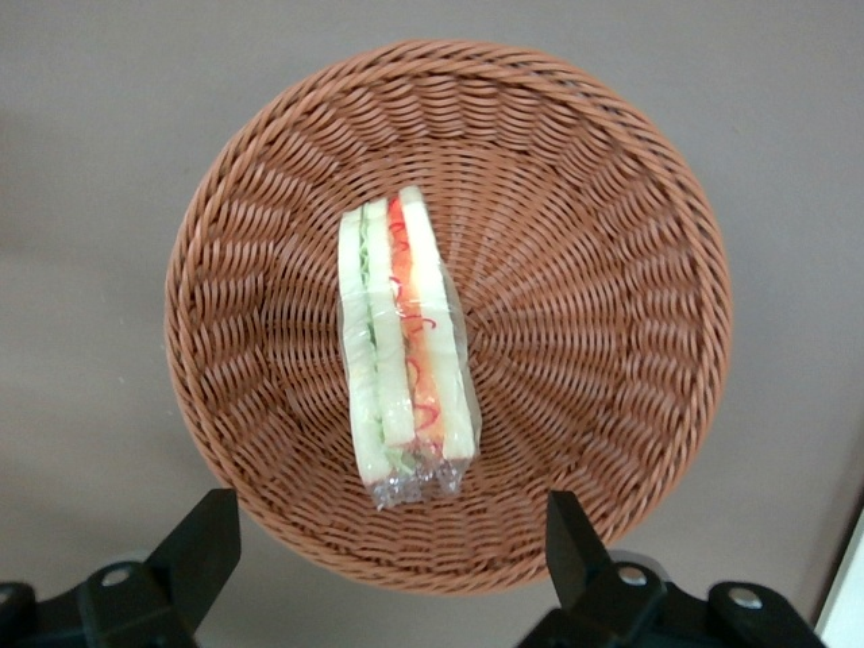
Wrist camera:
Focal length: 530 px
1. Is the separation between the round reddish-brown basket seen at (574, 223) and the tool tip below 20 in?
Yes
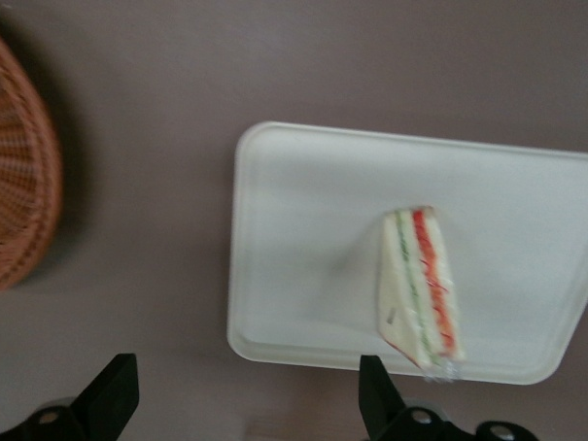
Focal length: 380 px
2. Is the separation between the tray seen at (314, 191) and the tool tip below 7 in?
No
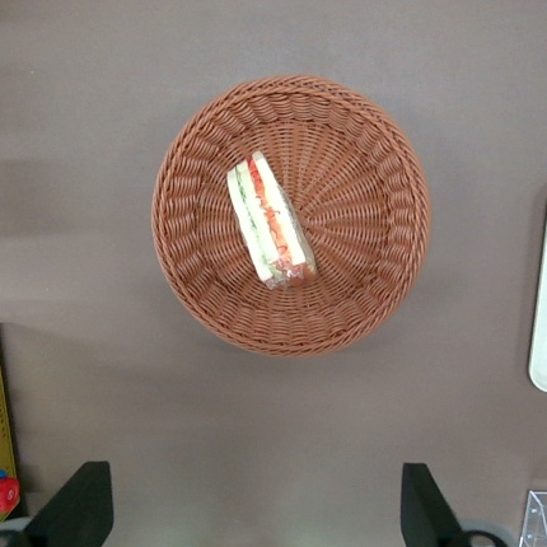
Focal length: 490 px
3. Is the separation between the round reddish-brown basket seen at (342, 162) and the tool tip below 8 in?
No
